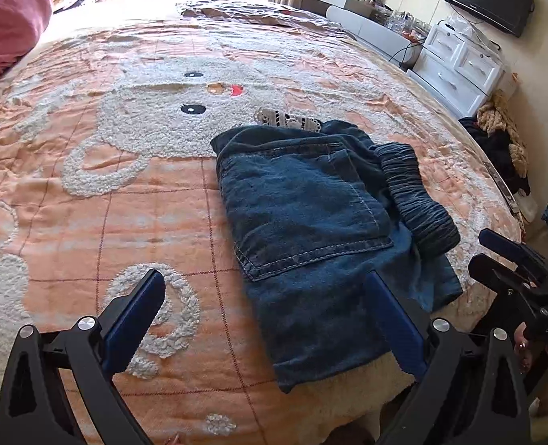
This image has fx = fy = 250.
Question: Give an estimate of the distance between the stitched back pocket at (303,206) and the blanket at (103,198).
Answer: About 0.16m.

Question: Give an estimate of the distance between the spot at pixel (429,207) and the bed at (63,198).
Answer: About 0.29m.

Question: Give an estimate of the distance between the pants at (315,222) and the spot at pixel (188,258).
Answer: About 0.09m.

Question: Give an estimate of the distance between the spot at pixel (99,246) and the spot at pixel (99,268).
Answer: About 0.02m.

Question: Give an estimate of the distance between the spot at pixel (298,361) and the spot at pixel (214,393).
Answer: About 0.06m.

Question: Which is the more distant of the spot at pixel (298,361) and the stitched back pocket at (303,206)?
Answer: The stitched back pocket at (303,206).

